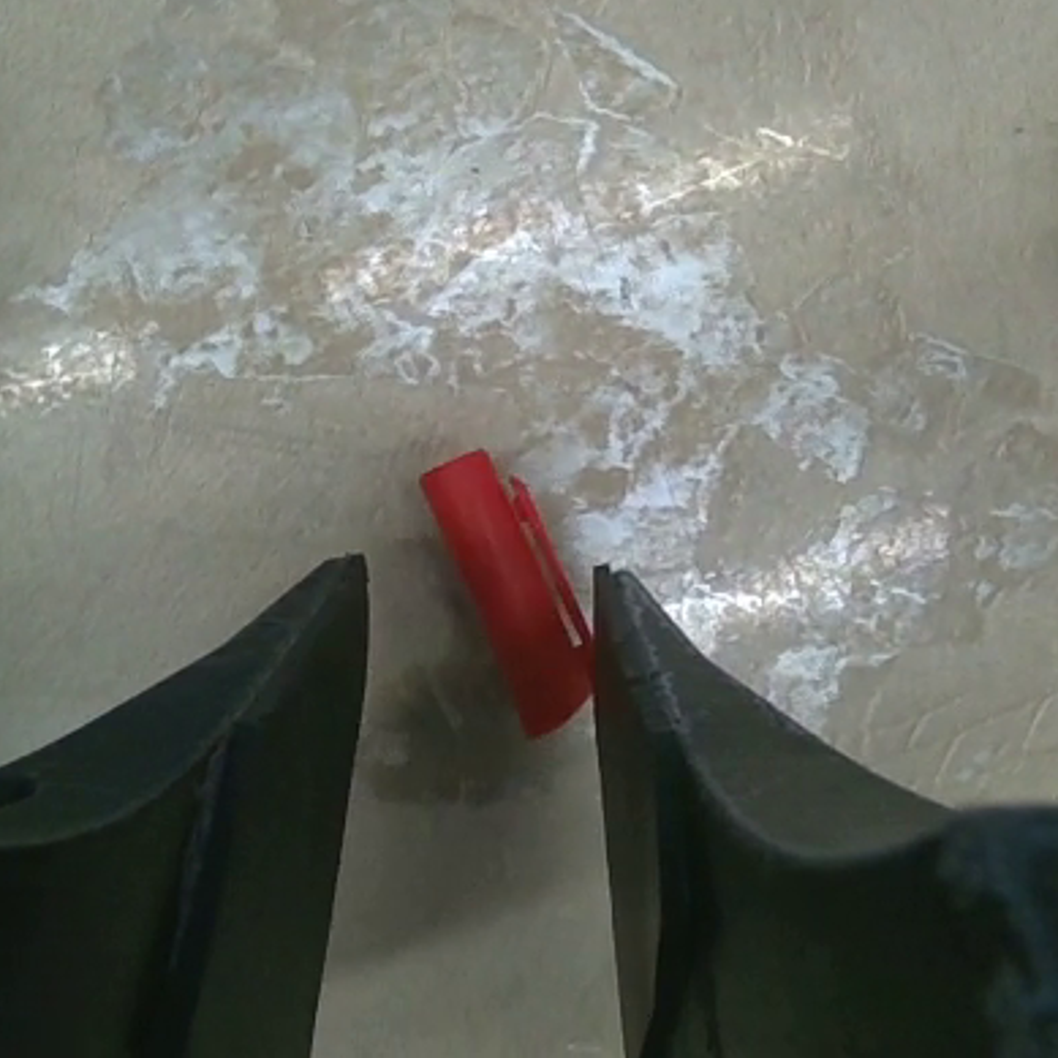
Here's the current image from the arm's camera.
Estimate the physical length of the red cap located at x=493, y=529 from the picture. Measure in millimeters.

My estimate is 43 mm.

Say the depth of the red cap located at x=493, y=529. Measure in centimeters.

The camera is 15.5 cm from the red cap located at x=493, y=529.

